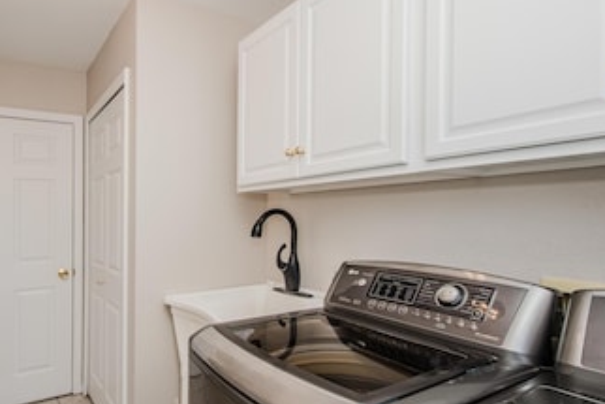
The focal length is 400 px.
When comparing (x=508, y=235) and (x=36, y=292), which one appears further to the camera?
(x=36, y=292)

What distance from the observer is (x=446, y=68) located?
109cm

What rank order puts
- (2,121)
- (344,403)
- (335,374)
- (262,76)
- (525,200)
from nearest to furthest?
(344,403), (335,374), (525,200), (262,76), (2,121)

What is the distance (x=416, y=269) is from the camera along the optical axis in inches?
49.4

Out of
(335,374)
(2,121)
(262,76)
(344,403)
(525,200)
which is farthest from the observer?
(2,121)

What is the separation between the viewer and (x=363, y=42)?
4.28 feet

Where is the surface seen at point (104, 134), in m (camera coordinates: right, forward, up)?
(-1.29, 2.49, 0.43)

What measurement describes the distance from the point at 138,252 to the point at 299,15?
1.28m

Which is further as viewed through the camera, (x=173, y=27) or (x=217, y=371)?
(x=173, y=27)

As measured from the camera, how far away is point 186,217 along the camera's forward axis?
2.04m

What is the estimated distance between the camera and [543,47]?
0.93 metres

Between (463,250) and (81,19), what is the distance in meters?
2.27

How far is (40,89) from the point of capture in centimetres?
276

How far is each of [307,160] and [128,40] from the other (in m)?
1.26

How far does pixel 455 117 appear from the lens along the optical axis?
3.54ft

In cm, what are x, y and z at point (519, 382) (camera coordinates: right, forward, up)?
(43, 86, -37)

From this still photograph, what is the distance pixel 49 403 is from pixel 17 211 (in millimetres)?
1361

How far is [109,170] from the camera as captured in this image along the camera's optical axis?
232cm

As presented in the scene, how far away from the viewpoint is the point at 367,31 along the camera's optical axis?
4.24ft

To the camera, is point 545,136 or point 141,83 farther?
point 141,83

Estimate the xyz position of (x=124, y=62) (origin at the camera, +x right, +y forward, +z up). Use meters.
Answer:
(-0.97, 2.09, 0.74)

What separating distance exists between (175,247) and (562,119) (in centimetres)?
167

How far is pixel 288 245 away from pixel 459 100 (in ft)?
4.24
